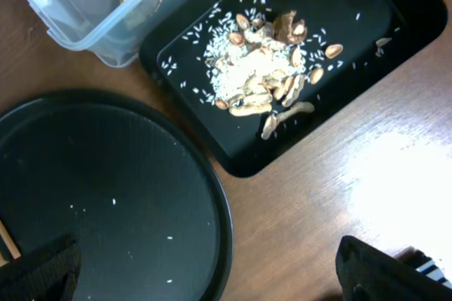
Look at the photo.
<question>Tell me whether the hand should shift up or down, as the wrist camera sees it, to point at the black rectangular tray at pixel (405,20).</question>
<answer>up</answer>
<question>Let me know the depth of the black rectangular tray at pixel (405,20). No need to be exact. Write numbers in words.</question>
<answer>thirty centimetres</answer>
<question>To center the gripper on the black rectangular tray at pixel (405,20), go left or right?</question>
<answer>right</answer>
